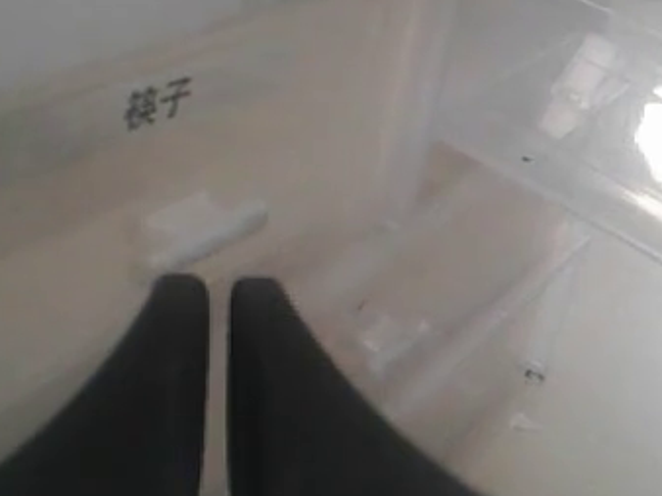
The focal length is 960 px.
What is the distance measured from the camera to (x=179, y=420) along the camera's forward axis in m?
0.084

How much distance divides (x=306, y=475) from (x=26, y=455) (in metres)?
0.021

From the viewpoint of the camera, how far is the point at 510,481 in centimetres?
38.8

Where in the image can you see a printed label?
(159,106)

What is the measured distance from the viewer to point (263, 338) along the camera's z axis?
0.325 feet

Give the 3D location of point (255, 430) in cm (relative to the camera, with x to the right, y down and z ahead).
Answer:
(-0.7, 1.6, 8.6)

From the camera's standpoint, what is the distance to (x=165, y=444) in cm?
8.0

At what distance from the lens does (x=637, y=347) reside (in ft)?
1.548

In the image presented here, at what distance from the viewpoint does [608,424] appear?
424 millimetres

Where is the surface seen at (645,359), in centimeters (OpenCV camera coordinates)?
(14.0, 4.8, 46.6)

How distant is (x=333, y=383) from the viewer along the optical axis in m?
0.091

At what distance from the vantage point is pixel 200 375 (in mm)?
94
